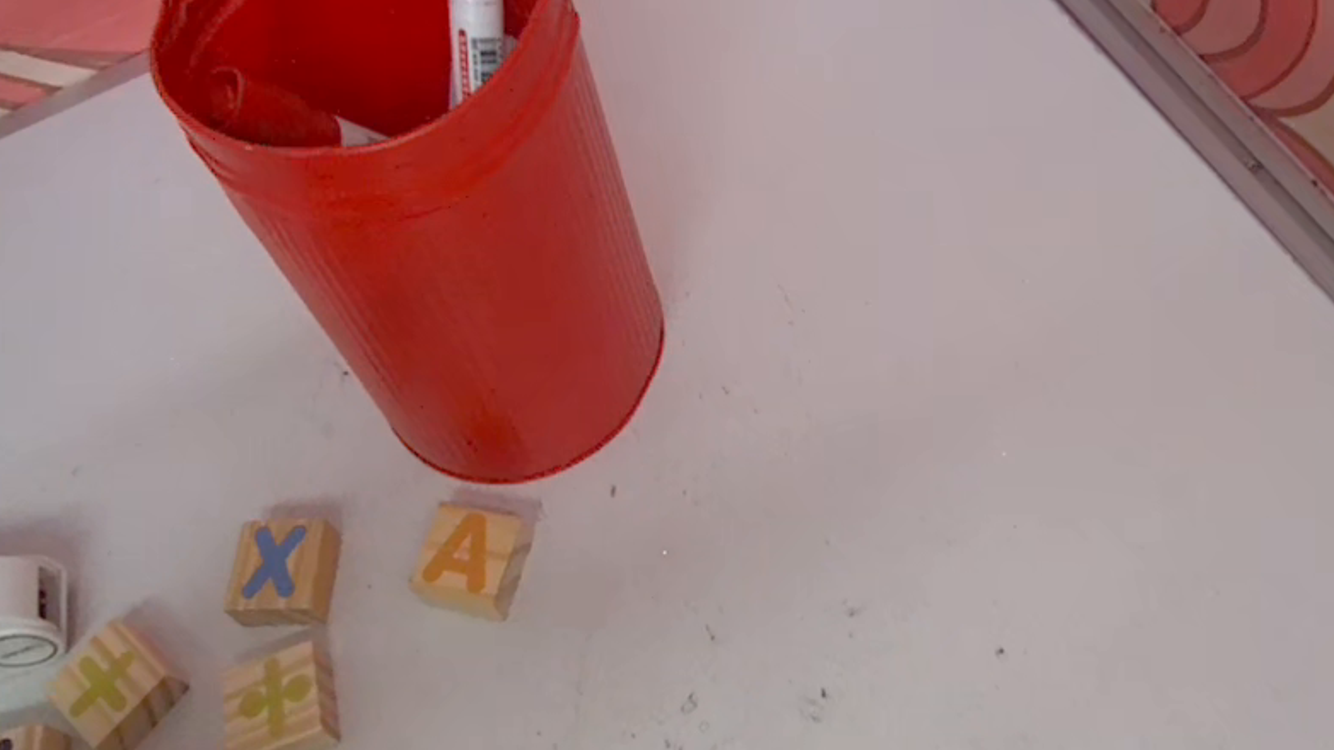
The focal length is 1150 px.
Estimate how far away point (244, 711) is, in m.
0.359
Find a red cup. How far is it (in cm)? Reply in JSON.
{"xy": [454, 241], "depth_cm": 30.2}
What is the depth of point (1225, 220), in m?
0.421
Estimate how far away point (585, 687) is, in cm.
36.5
